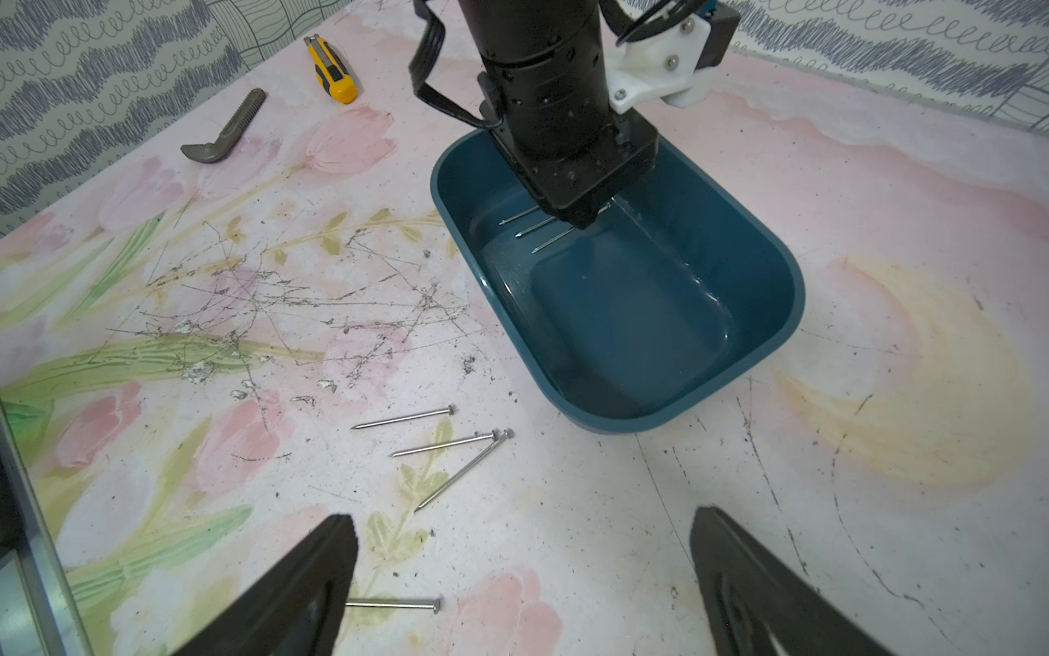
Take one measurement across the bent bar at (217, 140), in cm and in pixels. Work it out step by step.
True span ≈ 10.3 cm
Edges: (193, 160), (261, 106)
Apparent span = √((261 − 193)² + (160 − 106)²) = 87 px
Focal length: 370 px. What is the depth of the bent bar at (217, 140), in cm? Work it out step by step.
Depth = focal length × true span / apparent span = 370 × 10.3 / 87 = 43.8 cm
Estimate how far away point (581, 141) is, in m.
0.211
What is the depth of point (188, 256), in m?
0.367
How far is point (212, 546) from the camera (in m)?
0.241
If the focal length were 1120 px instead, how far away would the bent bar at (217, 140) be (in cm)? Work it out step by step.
Depth = focal length × true span / apparent span = 1120 × 10.3 / 87 = 132.6 cm
